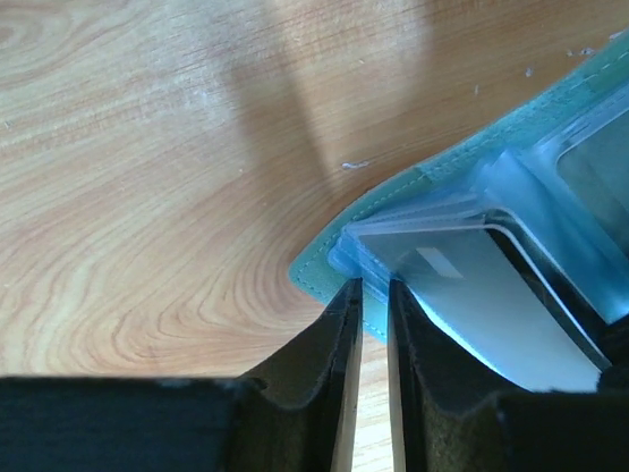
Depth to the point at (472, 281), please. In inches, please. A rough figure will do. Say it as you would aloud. five inches
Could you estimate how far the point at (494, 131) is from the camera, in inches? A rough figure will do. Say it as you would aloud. five inches
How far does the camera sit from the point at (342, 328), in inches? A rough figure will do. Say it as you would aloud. four inches
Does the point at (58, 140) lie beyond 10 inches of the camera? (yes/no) no
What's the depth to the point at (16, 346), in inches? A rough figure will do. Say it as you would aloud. six inches
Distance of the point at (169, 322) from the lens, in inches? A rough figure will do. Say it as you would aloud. six inches
